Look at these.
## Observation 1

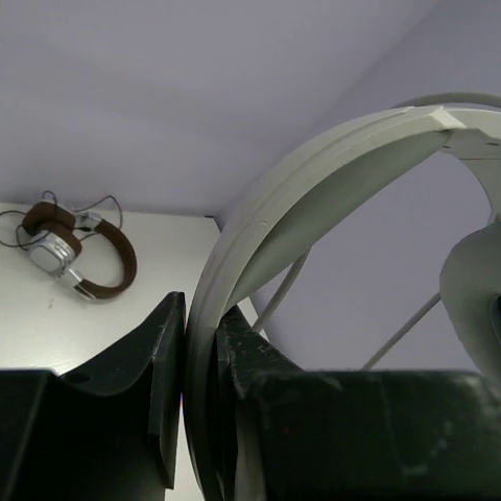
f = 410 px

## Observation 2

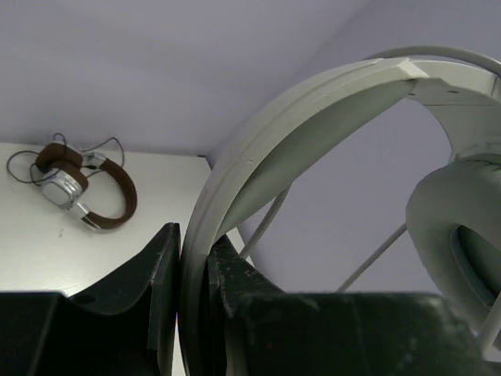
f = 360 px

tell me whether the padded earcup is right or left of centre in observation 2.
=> left
